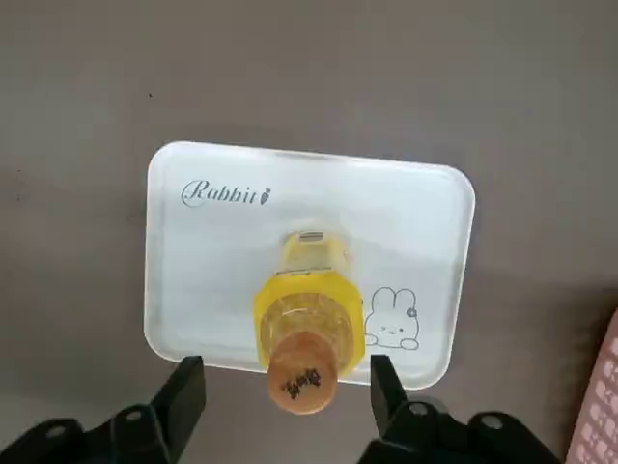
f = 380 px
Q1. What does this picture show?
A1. A bottle with an orange cap and a yellow label stands on a white tray with a rabbit design, with two black gripper fingers at the bottom edge and part of a pink object at the right.

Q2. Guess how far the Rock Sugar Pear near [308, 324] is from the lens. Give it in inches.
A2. 6.8

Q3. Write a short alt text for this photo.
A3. A robot gripper's view of a capped bottle on a white rabbit-themed tray.

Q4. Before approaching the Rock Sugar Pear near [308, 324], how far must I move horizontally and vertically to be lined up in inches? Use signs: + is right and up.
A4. 0.3, 0.4

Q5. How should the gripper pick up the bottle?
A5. Close the fingers gently around the sides of the bottle and lift it straight up, keeping it upright.

